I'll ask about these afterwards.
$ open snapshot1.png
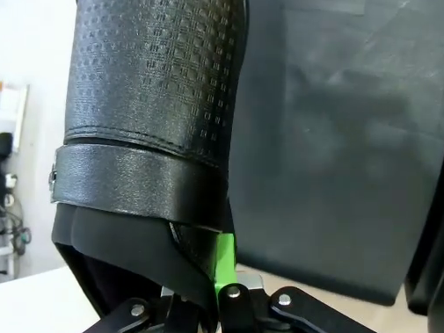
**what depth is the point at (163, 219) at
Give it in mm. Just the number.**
93

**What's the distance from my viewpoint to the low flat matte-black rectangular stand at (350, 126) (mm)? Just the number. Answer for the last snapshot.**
220

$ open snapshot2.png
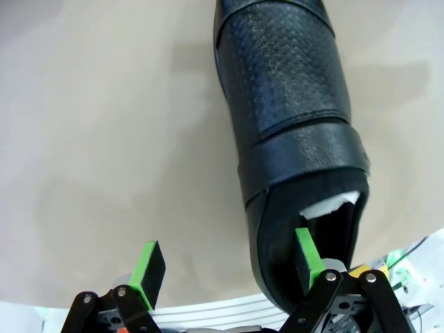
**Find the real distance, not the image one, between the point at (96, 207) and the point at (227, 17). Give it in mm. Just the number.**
185

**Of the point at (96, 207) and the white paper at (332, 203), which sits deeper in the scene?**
point at (96, 207)

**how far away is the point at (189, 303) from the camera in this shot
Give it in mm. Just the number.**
254

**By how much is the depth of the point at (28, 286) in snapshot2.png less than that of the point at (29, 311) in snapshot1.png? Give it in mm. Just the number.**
910

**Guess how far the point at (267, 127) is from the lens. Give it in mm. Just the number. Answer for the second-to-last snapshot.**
252

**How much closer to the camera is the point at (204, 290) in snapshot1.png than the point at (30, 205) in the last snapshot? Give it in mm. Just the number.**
96

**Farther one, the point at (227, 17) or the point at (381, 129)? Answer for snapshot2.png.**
point at (381, 129)

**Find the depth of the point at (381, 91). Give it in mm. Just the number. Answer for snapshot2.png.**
189

